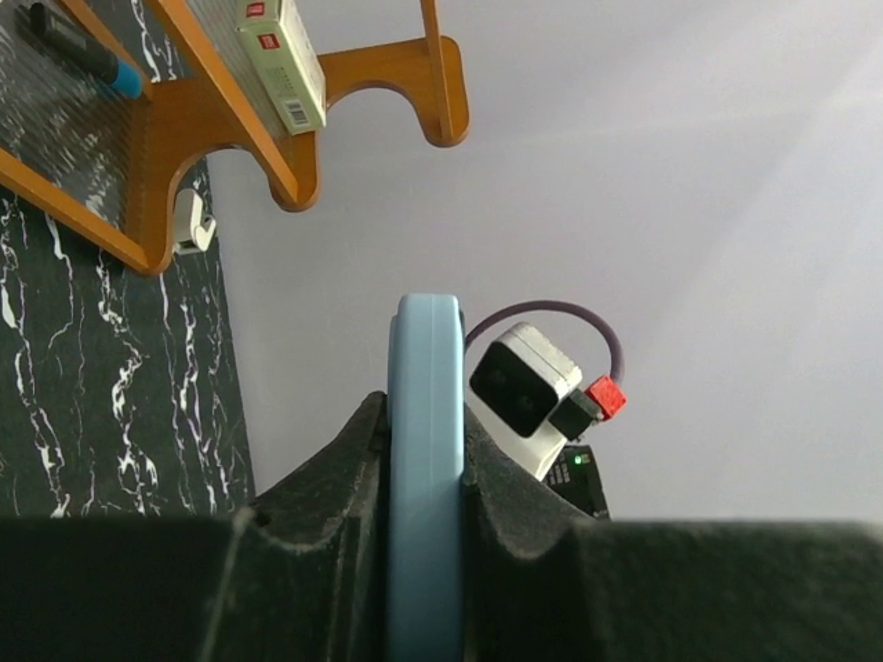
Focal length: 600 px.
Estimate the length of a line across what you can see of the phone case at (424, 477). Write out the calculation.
Physical size: about 1.1 cm
Opposite edges: (389, 477), (459, 478)
Size in pixels = sqrt((459 - 389)^2 + (478 - 477)^2) = 70 px
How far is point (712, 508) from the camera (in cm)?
72.6
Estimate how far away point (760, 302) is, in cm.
69.1
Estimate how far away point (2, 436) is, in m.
0.359
